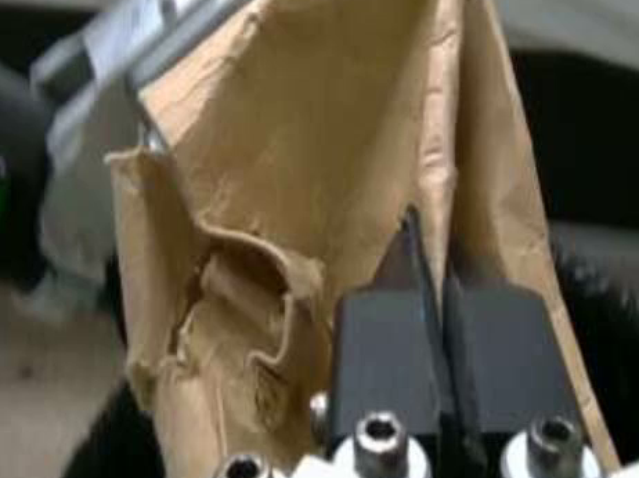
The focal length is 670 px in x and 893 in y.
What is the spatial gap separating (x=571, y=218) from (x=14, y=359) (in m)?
0.623

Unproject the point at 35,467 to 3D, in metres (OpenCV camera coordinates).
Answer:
(-0.273, 0.167, 0.659)

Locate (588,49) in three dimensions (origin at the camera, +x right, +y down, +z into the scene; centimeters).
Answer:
(24.2, -12.8, 59.4)

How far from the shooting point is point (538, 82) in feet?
2.072

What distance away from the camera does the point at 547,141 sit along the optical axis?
2.131 ft

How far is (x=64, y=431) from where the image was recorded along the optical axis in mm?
693

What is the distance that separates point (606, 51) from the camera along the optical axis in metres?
0.592

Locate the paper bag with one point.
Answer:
(321, 138)

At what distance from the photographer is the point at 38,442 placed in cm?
68.4

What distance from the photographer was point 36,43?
2.211 feet

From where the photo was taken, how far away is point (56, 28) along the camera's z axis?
0.665m

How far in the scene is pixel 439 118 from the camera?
0.458 ft
